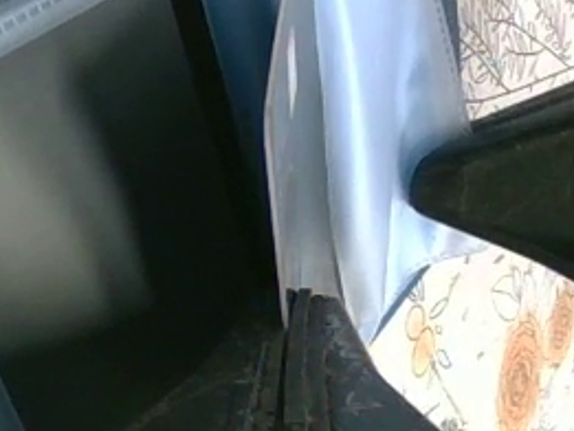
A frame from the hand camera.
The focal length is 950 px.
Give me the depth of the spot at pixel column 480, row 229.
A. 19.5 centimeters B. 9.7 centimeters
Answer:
A
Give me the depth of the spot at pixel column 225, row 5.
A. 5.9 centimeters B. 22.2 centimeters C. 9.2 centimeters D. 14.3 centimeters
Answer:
D
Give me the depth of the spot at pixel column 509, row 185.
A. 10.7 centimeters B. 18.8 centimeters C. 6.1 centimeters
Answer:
B
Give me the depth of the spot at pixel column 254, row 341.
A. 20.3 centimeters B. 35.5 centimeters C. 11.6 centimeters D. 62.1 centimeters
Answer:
C
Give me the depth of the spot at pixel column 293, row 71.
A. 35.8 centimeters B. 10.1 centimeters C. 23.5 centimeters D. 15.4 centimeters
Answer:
D
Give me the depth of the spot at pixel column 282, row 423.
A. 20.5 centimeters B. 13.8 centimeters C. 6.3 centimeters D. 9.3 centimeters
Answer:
D
